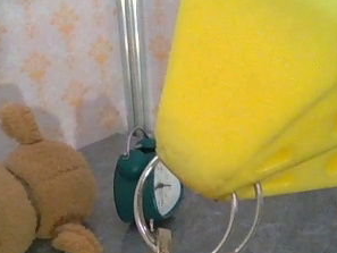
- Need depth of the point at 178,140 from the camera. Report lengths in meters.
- About 0.07 m.
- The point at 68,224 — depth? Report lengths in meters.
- About 0.48 m.
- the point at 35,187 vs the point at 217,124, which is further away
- The point at 35,187.
